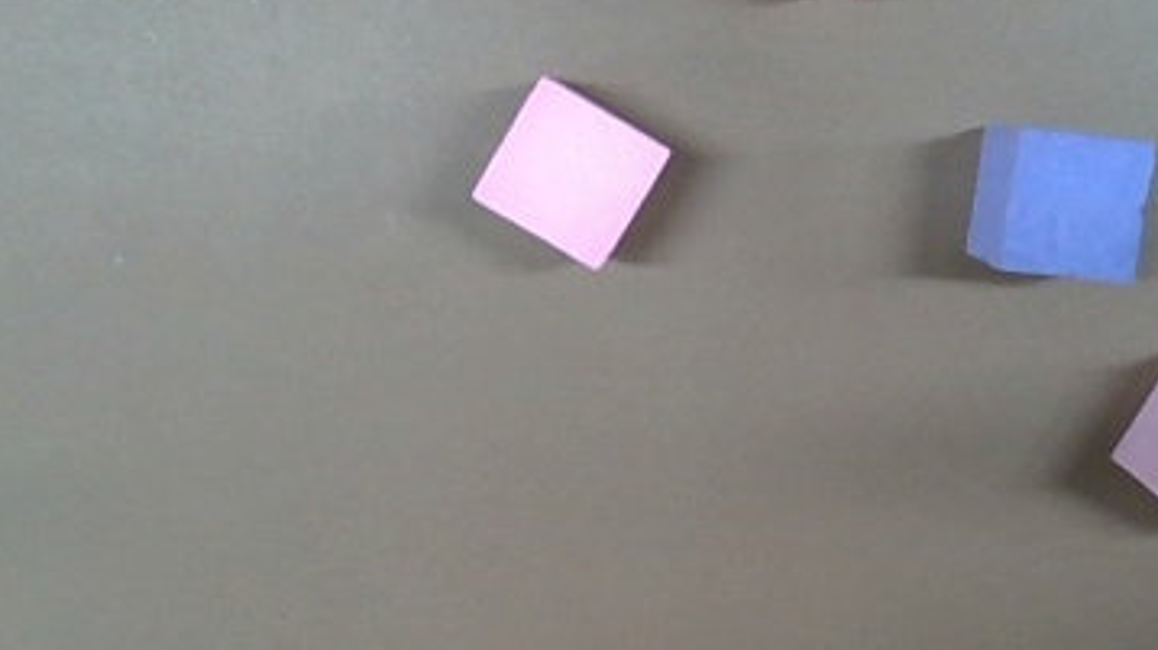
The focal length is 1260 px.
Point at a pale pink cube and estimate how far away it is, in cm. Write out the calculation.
Position in the image: (570, 173)
Endpoints: (505, 134), (635, 212)
Size in the image = √((635 − 505)² + (212 − 134)²) = 152 px
True size ≈ 6.4 cm
Depth = focal length × true size / size in the image = 1260 × 6.4 / 152 = 53.1 cm
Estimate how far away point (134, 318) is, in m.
0.61
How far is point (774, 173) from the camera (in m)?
0.59
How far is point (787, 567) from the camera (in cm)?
62.7
